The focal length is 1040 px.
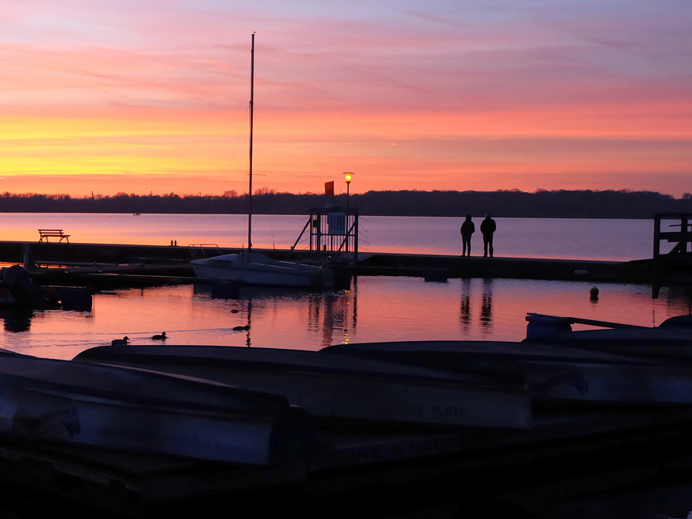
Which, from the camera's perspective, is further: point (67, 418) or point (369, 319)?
point (369, 319)

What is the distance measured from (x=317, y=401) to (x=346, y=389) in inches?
12.2

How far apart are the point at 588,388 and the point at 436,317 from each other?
14.5m

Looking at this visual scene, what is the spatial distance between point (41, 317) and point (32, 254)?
1058 inches

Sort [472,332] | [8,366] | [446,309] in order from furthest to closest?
[446,309], [472,332], [8,366]

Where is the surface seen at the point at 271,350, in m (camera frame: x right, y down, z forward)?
(-0.82, 1.00, 11.36)

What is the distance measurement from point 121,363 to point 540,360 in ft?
15.6

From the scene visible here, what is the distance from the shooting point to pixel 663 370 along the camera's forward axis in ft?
40.1

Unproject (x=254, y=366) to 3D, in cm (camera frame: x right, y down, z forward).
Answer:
(-95, 111, 1074)

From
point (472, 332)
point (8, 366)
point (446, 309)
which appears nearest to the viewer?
point (8, 366)

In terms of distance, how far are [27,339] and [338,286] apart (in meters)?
17.4

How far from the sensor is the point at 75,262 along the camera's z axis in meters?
49.1

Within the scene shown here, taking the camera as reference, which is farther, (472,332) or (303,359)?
(472,332)

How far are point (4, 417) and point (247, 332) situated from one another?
13.4m

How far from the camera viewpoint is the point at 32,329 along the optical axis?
22.4 metres

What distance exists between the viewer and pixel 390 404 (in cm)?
1018

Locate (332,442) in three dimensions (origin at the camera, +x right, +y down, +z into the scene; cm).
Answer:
(-12, 165, 939)

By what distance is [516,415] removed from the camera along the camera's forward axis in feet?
33.6

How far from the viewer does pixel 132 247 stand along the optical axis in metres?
54.2

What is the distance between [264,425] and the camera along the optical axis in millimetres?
8338

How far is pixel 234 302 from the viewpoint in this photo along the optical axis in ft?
101

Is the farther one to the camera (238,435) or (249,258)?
(249,258)

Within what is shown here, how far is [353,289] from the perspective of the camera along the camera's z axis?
36.0 metres
